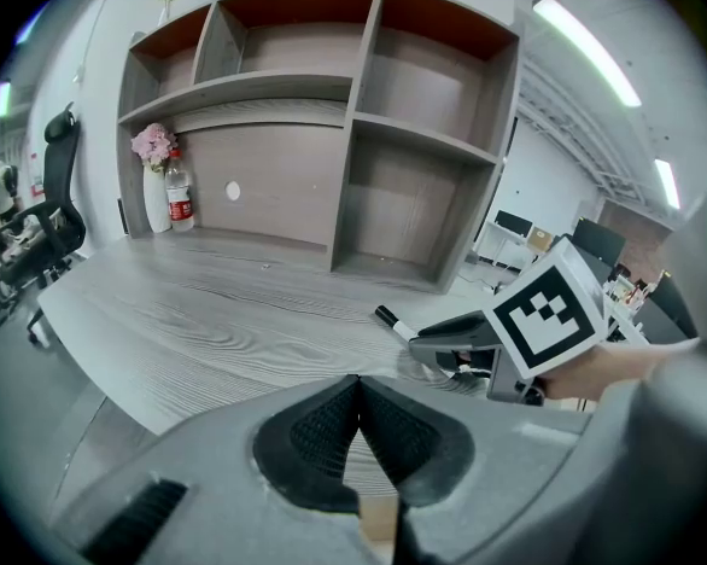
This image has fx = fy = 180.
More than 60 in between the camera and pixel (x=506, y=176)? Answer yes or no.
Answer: Yes
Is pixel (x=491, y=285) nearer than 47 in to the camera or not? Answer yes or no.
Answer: No
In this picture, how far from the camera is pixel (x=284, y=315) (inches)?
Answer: Around 9.4 in.
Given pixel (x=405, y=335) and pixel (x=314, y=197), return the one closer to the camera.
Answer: That would be pixel (x=405, y=335).
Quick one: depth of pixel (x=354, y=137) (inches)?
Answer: I'd say 10.6 in.
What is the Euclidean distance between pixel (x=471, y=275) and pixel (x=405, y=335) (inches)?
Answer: They're about 102.2 in apart.
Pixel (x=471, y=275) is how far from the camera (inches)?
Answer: Roughly 90.1 in.
